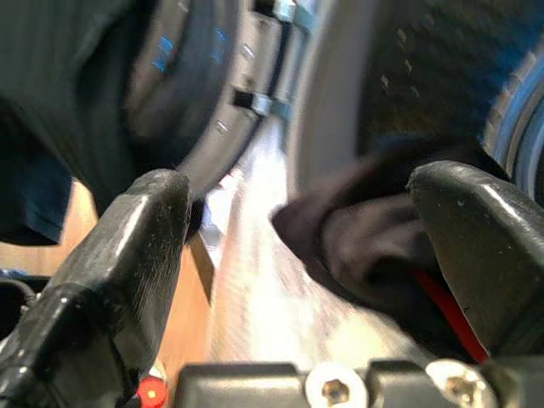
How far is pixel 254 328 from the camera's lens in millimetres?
299

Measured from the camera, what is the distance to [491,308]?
7.1 centimetres

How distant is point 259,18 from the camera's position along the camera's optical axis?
29.8cm

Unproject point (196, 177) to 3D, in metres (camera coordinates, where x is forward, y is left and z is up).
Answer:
(0.357, 0.078, 0.024)

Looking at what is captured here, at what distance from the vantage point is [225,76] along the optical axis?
32.3 centimetres

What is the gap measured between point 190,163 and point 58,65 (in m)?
0.147

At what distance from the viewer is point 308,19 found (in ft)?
0.967

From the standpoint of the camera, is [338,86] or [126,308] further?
[338,86]

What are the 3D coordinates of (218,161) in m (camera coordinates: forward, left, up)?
(0.342, 0.053, 0.038)

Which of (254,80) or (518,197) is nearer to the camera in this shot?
(518,197)

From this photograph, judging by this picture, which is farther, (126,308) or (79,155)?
(79,155)

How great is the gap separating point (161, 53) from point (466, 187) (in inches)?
12.60

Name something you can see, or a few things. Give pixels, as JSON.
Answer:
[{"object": "garment", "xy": [365, 237]}]

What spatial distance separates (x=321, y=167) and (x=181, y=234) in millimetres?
246

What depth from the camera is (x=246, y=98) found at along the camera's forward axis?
31.8 cm

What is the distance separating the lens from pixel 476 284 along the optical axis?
0.075 metres

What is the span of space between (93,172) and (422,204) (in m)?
0.343

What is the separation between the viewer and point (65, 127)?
0.349 m
